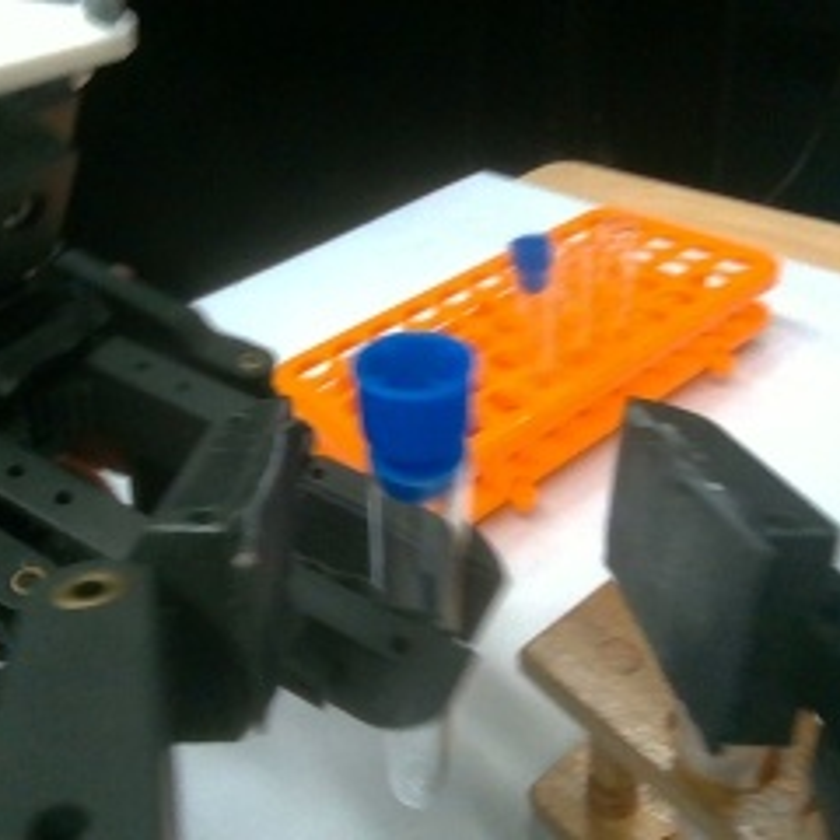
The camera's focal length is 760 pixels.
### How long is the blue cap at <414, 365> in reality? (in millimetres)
23 millimetres

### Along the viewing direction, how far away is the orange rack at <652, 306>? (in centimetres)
36.8 centimetres

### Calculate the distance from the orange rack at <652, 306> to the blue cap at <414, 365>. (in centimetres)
29.5 centimetres

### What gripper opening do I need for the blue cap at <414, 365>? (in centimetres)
1.4 centimetres

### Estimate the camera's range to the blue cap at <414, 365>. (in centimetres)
10.7 centimetres

